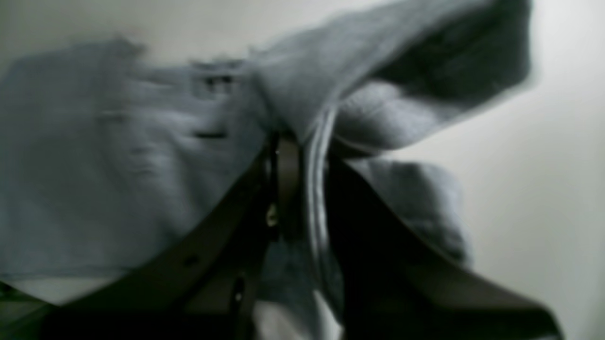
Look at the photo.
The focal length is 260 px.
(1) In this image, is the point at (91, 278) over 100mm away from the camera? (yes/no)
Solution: Yes.
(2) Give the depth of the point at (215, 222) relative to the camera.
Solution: 70mm.
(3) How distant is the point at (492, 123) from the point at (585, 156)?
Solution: 85mm.
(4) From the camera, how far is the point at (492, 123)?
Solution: 219mm.
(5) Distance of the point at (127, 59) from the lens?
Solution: 212mm.
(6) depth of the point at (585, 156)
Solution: 217mm.
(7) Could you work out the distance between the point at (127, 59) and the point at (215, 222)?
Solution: 215mm.
